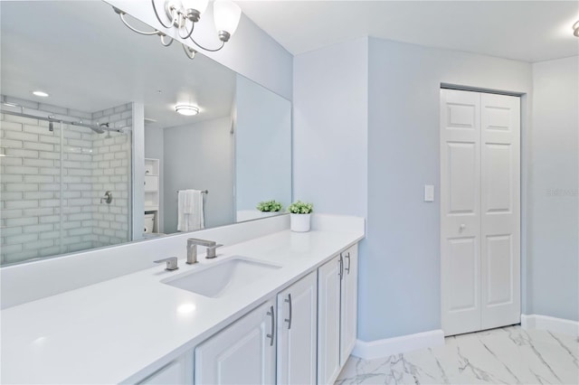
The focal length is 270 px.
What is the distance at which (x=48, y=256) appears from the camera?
0.86 metres

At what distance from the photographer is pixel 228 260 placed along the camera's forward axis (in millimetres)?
1308

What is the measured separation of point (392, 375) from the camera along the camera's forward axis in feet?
5.71

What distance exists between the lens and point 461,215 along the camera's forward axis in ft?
7.25

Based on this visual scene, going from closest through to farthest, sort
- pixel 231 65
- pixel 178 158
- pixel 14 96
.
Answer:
pixel 14 96, pixel 178 158, pixel 231 65

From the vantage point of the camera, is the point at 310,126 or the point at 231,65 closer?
the point at 231,65

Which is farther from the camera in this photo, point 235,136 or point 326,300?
point 235,136

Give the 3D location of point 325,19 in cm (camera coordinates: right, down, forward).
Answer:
(23, -111, 174)

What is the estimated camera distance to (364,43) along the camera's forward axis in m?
1.92

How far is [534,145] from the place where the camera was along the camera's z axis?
2.35m

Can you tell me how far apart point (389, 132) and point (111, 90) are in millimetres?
1676

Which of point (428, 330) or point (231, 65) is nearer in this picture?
point (231, 65)

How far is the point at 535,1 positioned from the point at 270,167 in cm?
187

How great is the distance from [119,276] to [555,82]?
11.2 ft

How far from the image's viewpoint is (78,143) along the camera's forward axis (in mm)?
927

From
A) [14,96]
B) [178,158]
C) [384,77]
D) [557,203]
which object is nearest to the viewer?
[14,96]

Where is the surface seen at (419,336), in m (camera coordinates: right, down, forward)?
(0.97, 1.08, 2.03)

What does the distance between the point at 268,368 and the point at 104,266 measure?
68 centimetres

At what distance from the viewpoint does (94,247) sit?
3.18ft

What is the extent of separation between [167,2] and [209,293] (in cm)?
129

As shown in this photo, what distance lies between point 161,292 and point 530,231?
2.93m

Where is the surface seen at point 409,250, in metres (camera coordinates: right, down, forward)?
(0.89, 0.44, 2.02)

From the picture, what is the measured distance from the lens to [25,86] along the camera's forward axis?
808 millimetres
